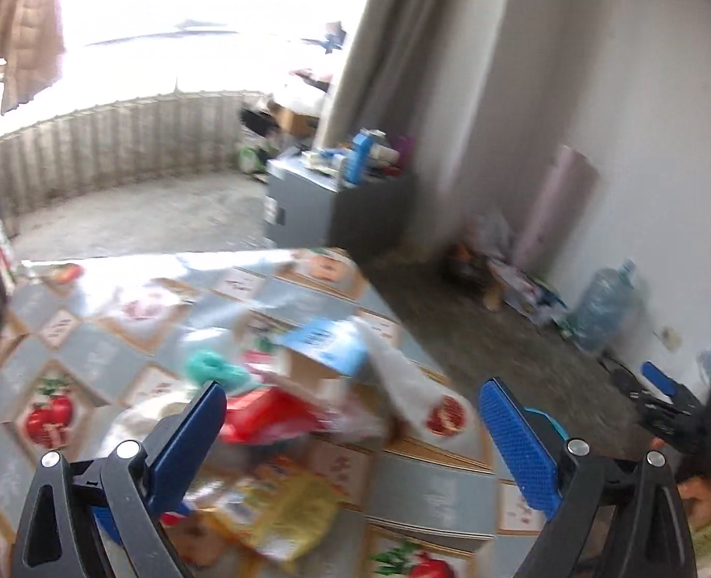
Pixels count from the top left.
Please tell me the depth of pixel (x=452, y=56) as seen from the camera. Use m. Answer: about 1.121 m
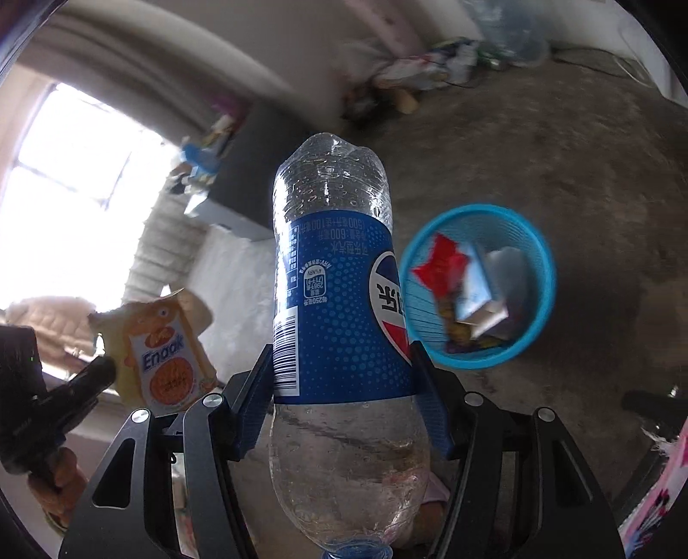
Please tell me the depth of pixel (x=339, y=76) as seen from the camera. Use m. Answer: about 1.017 m
